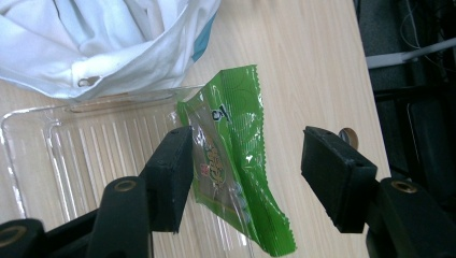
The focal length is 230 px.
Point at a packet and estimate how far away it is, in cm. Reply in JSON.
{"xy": [237, 161], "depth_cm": 14.3}
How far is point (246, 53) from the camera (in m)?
0.308
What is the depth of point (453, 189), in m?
0.820
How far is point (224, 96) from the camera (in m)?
0.139
